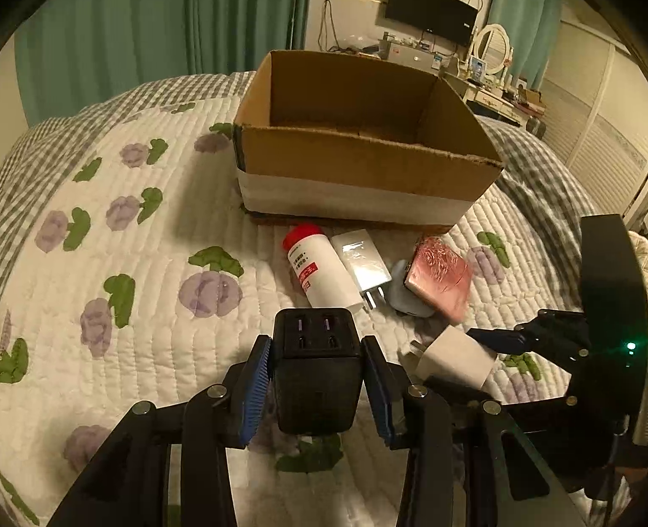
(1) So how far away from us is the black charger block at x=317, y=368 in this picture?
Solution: 93 mm
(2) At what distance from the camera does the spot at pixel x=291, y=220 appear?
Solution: 233 mm
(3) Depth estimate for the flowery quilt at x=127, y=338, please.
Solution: 135 mm
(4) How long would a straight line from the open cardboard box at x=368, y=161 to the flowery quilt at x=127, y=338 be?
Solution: 207 mm
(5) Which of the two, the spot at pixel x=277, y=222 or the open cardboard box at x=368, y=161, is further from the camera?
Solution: The spot at pixel x=277, y=222
